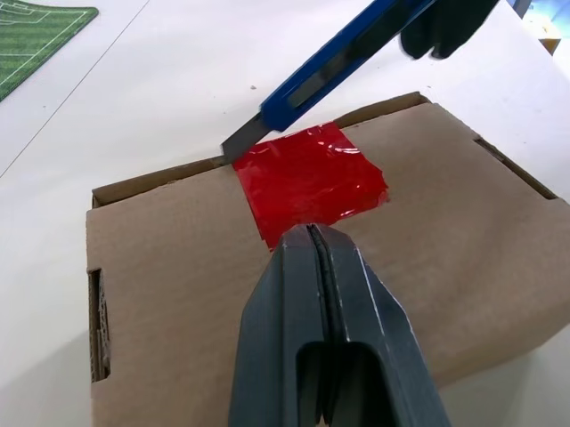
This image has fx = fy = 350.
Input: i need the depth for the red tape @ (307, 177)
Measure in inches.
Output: About 5.0 in
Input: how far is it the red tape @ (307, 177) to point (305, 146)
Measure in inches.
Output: About 0.7 in
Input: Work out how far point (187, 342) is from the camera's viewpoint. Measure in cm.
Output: About 9.0 cm
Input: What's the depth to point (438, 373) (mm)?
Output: About 87 mm
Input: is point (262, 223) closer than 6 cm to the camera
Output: Nope
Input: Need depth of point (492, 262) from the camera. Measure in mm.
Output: About 101 mm
